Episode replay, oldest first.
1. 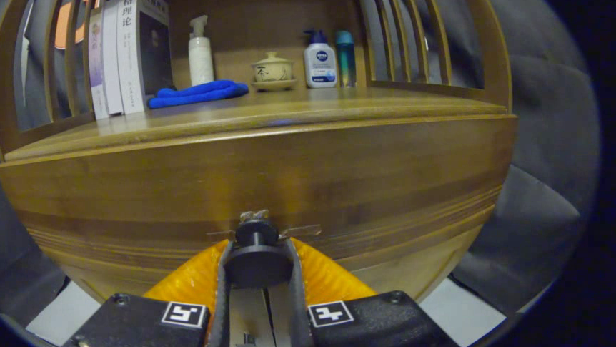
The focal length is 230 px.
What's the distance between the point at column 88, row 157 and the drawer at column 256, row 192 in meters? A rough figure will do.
0.12
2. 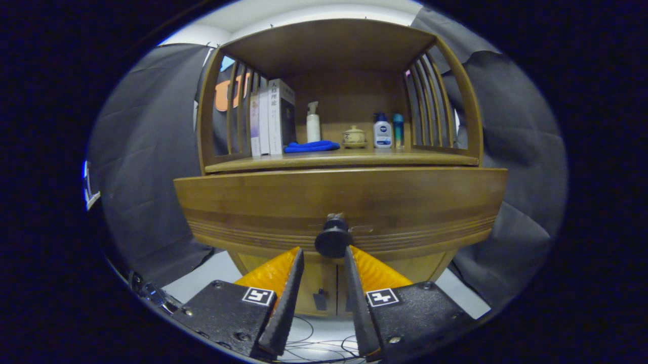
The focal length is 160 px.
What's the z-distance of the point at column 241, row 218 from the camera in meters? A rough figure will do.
0.19
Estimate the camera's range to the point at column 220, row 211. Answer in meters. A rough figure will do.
0.19
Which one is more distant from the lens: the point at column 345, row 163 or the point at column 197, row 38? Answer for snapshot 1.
point at column 197, row 38
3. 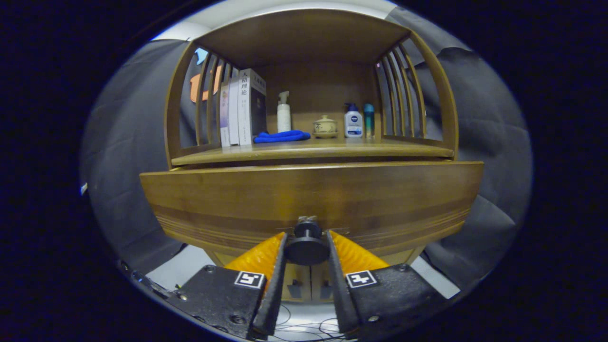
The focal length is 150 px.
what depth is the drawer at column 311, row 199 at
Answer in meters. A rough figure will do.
0.15
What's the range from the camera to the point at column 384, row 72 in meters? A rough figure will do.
0.39
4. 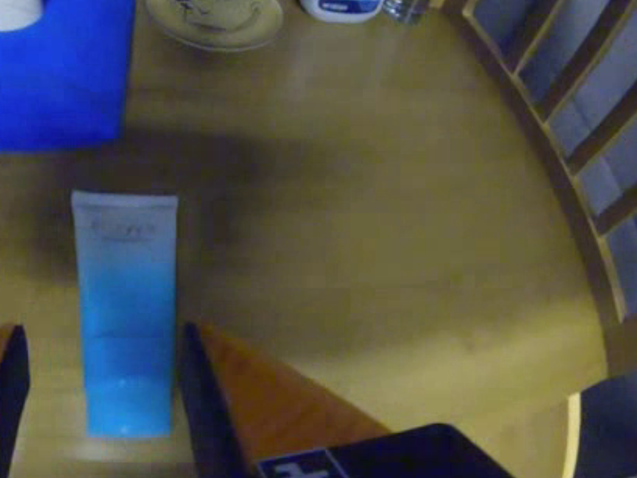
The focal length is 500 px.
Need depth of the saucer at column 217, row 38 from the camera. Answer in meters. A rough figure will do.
0.28
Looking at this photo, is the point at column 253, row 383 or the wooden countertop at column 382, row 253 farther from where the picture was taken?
wooden countertop at column 382, row 253
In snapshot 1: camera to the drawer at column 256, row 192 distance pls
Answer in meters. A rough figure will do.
0.14
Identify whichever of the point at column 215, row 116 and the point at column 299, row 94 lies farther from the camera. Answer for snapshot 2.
point at column 215, row 116
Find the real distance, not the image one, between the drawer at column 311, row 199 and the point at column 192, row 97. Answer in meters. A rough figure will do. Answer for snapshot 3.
1.03
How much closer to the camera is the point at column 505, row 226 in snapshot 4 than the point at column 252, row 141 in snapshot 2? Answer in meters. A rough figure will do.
0.16
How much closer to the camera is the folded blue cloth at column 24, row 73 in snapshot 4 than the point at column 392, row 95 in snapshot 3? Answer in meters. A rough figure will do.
0.16
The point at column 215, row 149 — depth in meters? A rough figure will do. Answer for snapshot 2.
0.86
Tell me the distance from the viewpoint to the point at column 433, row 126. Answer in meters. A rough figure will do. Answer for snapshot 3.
0.53
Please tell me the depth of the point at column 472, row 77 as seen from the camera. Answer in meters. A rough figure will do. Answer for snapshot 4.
0.36
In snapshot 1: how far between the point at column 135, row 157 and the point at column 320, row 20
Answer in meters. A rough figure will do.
0.49
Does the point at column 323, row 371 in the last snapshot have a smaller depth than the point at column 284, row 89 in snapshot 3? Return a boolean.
True
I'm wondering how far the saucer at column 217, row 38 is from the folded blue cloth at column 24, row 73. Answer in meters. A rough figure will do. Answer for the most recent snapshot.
0.12
